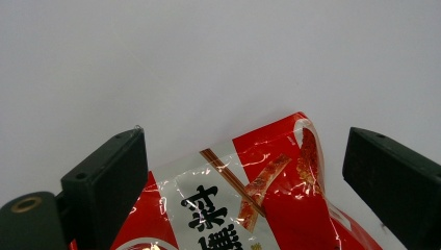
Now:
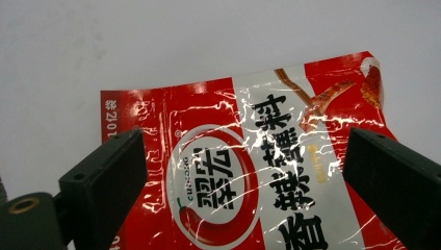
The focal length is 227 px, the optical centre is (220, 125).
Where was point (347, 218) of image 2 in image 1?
out of view
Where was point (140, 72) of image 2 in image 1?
[41, 175]
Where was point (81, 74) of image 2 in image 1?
out of view
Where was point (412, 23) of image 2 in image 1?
[338, 60]
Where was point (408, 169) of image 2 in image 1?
on the gripper
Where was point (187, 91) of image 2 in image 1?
hidden
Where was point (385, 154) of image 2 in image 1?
on the gripper
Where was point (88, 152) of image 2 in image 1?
out of view
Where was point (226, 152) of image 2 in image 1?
out of view
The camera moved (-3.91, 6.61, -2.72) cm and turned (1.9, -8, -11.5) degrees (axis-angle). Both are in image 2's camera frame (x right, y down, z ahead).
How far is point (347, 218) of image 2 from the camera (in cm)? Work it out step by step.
Match in image 1: out of view, so can't triangulate
Depth ≈ 13.8 cm
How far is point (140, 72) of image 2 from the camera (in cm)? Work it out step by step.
Match in image 1: (41, 175)
Lens distortion: small
Corrected for the turn = (41, 175) rotated by (-1.9, 8, 11.5) degrees = (80, 147)
Parallax in y = 147 − 72 = 75 px
Pixels from centre = 147 − 125 = 22 px
Depth = (focal length × move down − pixels from centre × move ahead) ÷ parallax = (227 × 6.61 − 22 × (-2.72)) ÷ 75 = (1500.47 − (-59.84)) ÷ 75 = 1560.31 ÷ 75 = 20.8 cm
